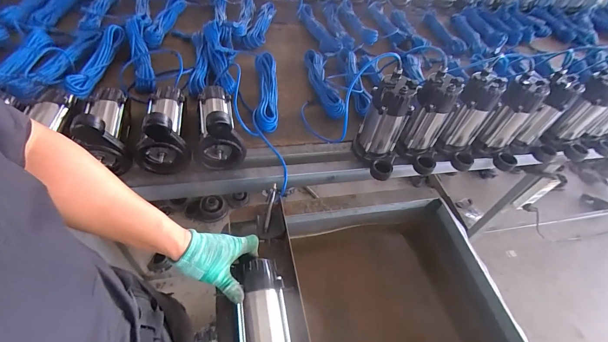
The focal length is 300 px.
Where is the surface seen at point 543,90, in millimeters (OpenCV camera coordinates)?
(619, -210, 780)

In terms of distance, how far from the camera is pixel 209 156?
2.481 feet

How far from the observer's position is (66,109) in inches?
28.38

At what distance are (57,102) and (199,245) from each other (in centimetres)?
56.8

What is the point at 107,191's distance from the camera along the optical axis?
40.6cm

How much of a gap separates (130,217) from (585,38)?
6.740 feet

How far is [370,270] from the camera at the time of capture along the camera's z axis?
824mm

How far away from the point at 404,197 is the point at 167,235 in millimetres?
569

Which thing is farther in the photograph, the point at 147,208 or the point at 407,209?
the point at 407,209

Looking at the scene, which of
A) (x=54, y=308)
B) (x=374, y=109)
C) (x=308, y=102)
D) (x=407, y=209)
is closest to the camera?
(x=54, y=308)

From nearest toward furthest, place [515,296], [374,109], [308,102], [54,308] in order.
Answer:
[54,308] → [374,109] → [308,102] → [515,296]

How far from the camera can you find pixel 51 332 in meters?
0.234

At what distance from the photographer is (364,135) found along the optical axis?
2.643 feet

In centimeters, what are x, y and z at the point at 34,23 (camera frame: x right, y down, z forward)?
(-86.1, -47.2, 96.5)

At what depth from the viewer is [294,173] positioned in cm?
78.4

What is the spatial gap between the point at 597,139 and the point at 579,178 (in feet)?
4.154

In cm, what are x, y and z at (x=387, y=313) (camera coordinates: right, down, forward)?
(21.5, 36.6, 77.6)

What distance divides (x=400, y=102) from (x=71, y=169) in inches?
23.89

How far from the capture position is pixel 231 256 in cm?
49.6

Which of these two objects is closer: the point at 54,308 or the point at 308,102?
the point at 54,308

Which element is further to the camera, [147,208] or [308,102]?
[308,102]

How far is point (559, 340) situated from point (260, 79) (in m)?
1.684

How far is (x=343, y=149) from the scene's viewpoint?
0.873 metres
